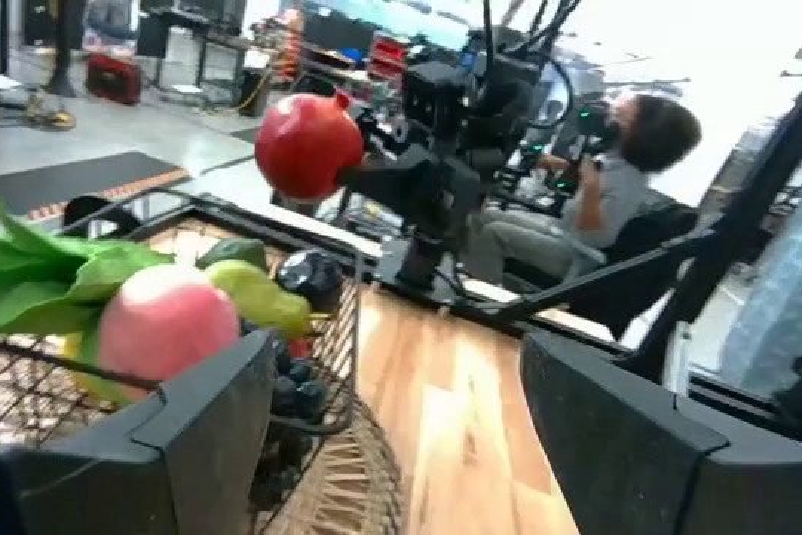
The red pomegranate at (309, 141): how wide, in millimeters?
Answer: Maybe 77mm.
Tell which is farther away: the dark fruit at (287, 396) or the red pomegranate at (309, 141).
Answer: Farther: the red pomegranate
distance from the red pomegranate at (309, 141) to the dark fruit at (287, 396), in millimeters?
Answer: Roughly 167mm.
